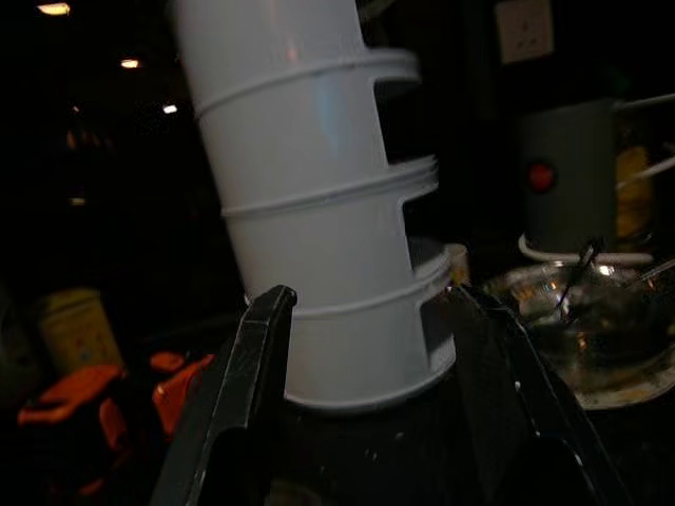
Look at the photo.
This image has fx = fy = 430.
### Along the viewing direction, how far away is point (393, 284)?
39.2 cm

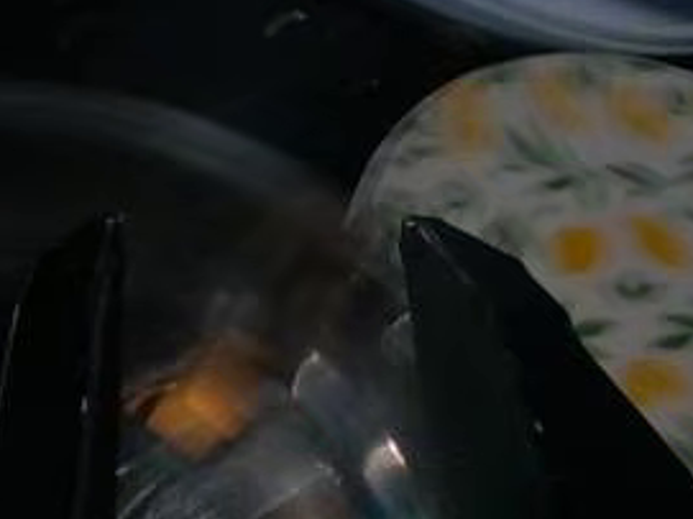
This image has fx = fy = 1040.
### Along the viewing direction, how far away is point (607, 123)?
29.8 cm

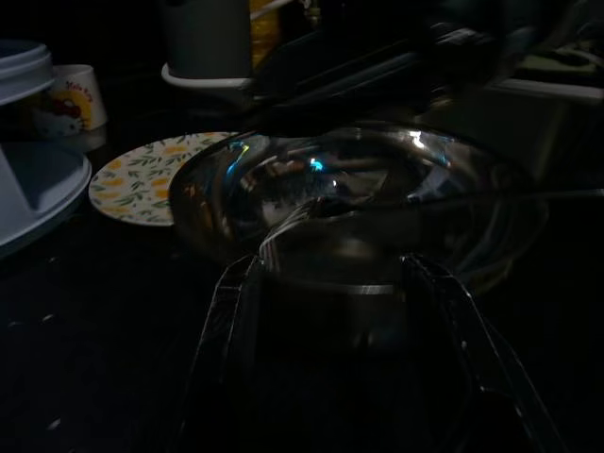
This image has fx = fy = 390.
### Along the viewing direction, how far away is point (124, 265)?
25.4 cm

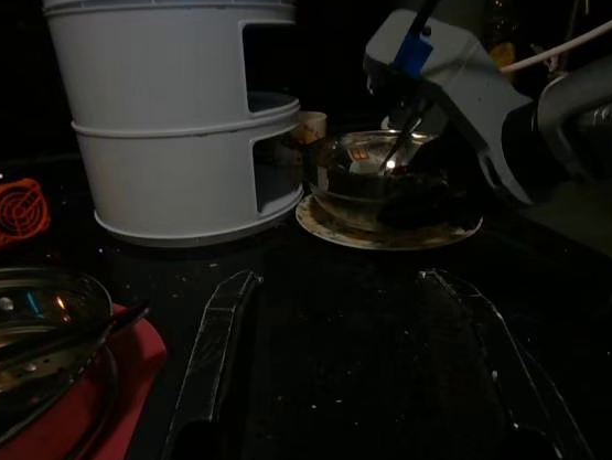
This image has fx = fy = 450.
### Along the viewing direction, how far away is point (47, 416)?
18.1 cm

